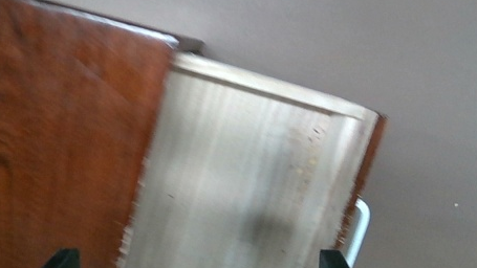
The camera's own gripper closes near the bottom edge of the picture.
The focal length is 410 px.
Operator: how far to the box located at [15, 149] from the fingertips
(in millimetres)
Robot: 187 millimetres
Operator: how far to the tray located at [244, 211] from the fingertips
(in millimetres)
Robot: 228 millimetres
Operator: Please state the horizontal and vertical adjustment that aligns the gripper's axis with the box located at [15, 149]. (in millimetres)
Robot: left: 139 millimetres, up: 24 millimetres
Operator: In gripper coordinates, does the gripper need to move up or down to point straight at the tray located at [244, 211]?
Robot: down
